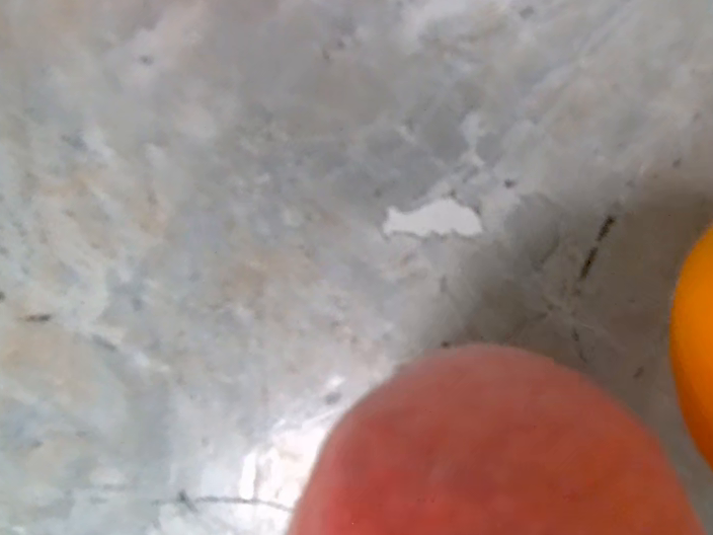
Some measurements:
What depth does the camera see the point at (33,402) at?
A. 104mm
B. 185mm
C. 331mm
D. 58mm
A
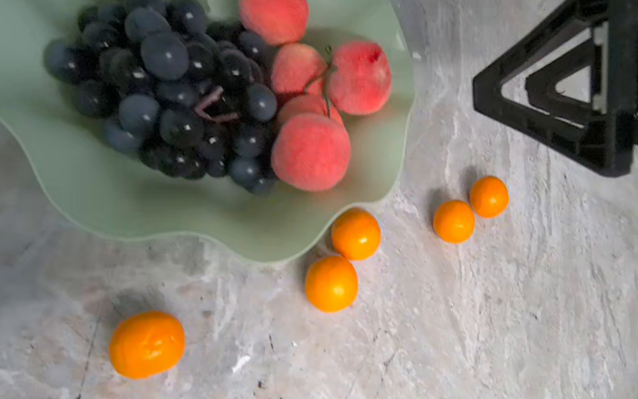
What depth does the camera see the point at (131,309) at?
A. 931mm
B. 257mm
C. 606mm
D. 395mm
B
